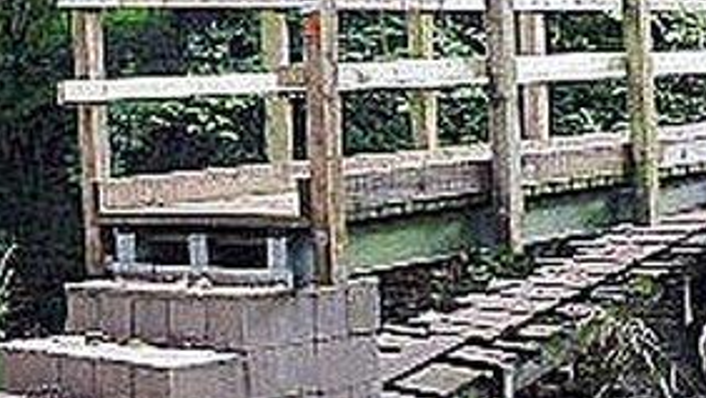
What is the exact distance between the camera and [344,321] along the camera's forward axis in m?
6.90

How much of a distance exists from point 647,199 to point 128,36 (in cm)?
663

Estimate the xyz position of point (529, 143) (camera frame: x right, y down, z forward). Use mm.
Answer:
(840, -262, 8458)

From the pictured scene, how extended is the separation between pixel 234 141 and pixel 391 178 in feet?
19.9

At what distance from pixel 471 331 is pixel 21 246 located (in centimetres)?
564

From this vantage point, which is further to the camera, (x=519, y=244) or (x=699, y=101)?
(x=699, y=101)

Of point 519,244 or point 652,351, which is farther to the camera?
point 652,351

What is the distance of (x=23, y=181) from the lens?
14.1 m

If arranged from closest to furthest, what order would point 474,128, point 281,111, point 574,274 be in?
point 281,111 → point 574,274 → point 474,128

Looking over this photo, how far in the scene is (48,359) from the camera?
666 centimetres

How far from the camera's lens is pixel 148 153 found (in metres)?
13.4

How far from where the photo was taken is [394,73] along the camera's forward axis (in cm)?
712

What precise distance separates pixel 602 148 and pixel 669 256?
2.17 m

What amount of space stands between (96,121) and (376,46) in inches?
223

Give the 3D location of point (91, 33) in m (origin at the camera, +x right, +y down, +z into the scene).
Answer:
(-1.09, -0.69, 7.50)

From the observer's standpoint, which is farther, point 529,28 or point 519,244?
point 529,28

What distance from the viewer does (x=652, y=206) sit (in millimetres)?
8554

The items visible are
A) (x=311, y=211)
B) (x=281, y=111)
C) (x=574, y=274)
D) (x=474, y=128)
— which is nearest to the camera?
(x=311, y=211)

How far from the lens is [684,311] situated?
422 inches

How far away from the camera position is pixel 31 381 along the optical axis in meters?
6.71

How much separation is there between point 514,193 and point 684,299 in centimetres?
336

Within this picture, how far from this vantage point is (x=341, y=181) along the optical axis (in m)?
6.78

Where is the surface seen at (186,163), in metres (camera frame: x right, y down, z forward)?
(-1.25, -0.26, 13.46)
